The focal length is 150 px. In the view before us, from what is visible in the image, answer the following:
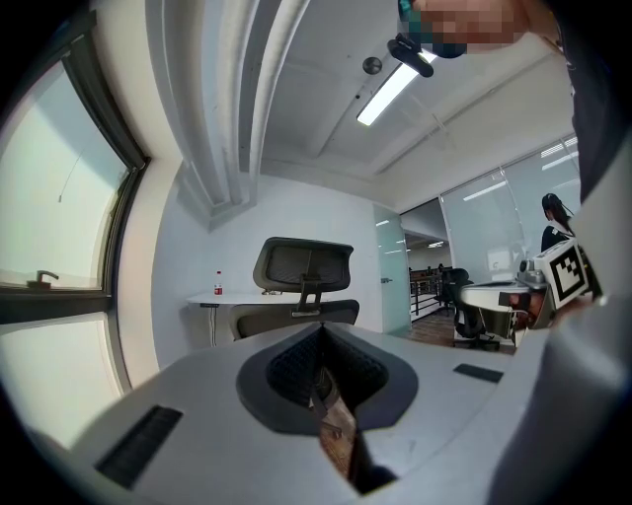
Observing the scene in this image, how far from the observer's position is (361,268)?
2.180 m

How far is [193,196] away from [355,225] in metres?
2.097

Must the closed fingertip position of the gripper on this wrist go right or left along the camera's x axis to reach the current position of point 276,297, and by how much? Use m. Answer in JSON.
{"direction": "left", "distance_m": 0.417}

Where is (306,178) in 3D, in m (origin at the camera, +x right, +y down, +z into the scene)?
(-0.191, -1.202, 2.308)

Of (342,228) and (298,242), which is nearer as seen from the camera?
(298,242)

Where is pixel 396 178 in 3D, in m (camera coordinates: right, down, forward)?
(1.725, -1.609, 2.879)

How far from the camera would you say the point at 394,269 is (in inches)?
96.81

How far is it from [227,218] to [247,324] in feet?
5.108

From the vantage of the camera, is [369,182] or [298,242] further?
[369,182]

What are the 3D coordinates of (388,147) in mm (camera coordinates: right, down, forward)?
(1349, -1988, 2368)

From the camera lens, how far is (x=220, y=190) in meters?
1.399

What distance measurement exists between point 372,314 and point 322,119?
9.852ft

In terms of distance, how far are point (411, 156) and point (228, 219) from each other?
3.520m

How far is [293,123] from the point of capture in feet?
5.914

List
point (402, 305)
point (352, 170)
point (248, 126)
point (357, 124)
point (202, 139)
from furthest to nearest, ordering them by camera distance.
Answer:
point (352, 170)
point (402, 305)
point (357, 124)
point (248, 126)
point (202, 139)

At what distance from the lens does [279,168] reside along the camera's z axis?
2.139 meters

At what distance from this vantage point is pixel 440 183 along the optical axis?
2.048 meters

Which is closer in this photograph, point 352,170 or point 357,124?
point 357,124

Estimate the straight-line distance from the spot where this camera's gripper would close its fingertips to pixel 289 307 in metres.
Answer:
0.392

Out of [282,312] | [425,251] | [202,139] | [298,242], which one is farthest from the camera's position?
[425,251]

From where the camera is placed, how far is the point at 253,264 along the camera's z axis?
162.3 centimetres

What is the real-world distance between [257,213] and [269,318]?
1.582 m

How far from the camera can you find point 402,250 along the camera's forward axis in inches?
104.51

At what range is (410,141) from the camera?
2.147 metres

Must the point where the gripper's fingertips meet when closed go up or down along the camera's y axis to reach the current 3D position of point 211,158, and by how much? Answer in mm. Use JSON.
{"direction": "up", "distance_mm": 816}

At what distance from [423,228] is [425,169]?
4.374 feet

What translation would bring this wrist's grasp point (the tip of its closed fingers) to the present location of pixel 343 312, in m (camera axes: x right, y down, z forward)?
(0.089, 0.187, 0.443)
